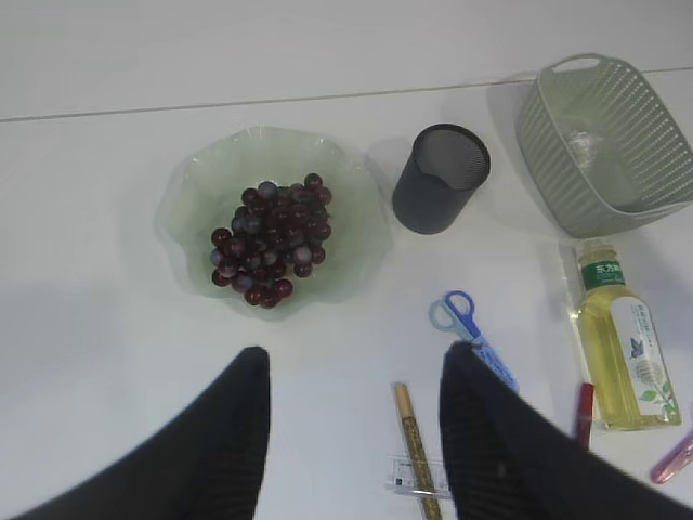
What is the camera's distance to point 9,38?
0.652 meters

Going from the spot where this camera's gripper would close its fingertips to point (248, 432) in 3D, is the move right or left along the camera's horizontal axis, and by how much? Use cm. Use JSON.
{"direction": "left", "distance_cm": 2.0}

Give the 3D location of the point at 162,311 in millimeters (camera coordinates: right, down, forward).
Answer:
(-187, 70, 541)

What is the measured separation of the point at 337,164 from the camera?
59.6 centimetres

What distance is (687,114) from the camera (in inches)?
30.38

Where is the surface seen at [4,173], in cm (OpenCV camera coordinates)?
(-36.9, -7.3, 57.8)

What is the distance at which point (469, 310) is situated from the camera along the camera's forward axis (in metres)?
0.592

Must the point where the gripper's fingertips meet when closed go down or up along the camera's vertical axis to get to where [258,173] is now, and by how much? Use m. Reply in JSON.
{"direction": "up", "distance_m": 0.109}

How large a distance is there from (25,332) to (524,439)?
55.0cm

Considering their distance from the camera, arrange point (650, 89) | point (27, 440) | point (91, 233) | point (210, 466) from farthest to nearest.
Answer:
point (650, 89), point (91, 233), point (27, 440), point (210, 466)

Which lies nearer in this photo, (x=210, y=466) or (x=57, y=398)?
(x=210, y=466)

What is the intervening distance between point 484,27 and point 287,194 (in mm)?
460

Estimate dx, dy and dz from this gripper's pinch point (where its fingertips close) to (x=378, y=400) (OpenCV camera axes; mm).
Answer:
(29, 127, 415)

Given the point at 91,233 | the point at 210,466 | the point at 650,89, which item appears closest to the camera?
the point at 210,466

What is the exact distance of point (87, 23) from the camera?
0.680m

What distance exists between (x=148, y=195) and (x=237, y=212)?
14.1cm

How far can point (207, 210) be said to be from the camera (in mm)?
566

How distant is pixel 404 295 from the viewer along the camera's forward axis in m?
0.589

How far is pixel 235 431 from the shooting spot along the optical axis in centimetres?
8.8

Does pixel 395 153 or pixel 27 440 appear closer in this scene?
pixel 27 440

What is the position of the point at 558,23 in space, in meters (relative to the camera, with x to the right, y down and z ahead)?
(0.320, -0.332, 0.814)

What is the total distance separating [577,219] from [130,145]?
1.717ft

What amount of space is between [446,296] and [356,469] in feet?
0.671

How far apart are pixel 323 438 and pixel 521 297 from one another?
0.273 m

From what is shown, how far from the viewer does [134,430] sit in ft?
1.614

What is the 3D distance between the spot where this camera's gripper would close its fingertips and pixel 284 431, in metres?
0.422

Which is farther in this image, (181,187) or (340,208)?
(340,208)
